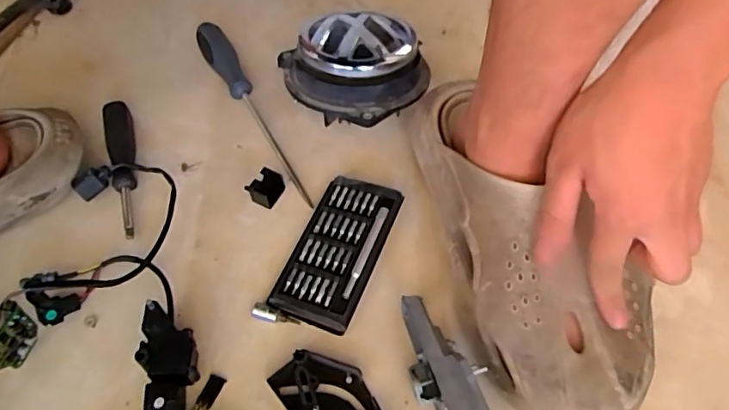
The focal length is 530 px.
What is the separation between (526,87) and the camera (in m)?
0.30

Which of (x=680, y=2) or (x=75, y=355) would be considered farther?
(x=75, y=355)

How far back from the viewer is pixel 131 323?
0.40 metres

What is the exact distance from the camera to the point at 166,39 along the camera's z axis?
0.58 m

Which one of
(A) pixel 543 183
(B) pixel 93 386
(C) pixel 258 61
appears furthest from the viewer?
(C) pixel 258 61

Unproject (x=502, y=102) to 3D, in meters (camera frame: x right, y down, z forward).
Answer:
(0.084, -0.062, 0.321)

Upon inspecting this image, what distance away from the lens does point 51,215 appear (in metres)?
0.45

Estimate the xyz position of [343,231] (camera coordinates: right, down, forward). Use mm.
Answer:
(-17, 21, 425)

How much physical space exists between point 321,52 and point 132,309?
0.859 feet

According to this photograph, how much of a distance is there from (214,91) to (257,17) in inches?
4.44

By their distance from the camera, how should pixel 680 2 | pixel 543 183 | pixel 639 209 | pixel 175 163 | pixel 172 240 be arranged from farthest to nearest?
pixel 175 163, pixel 172 240, pixel 543 183, pixel 639 209, pixel 680 2

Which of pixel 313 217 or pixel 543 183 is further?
pixel 313 217

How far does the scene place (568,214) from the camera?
0.32 metres

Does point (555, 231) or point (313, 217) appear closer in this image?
point (555, 231)

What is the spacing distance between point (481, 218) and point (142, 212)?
28.4 centimetres

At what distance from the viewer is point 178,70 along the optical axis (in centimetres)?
55.7

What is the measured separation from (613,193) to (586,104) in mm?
52

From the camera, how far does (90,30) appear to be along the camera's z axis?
1.973 feet

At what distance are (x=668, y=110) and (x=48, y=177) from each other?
0.45m

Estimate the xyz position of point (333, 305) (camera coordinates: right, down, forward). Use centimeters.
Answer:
(-2.3, 7.4, 38.9)

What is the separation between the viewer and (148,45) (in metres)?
0.58

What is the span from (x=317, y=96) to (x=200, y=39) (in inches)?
6.67

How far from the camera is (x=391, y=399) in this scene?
1.221 ft
